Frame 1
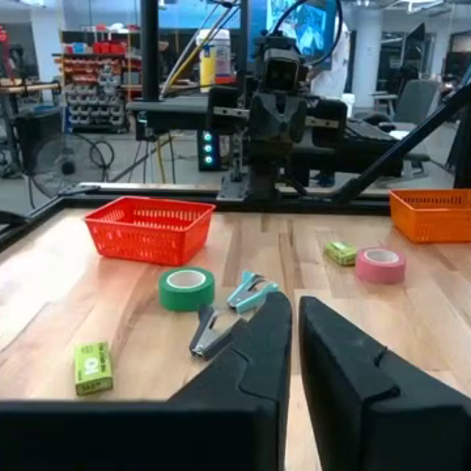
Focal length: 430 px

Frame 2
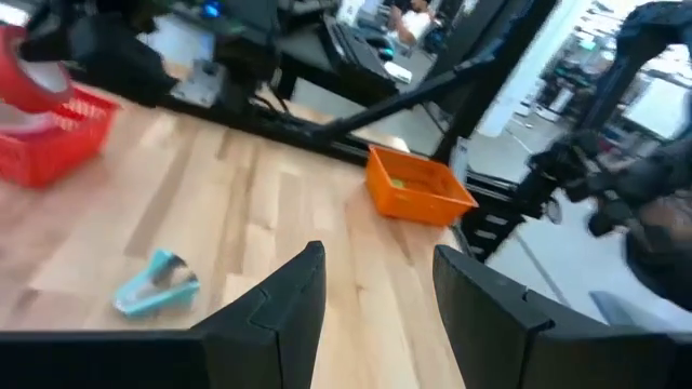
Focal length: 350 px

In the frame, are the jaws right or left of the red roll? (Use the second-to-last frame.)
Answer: left
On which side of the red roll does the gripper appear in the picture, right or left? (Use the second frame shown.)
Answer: right
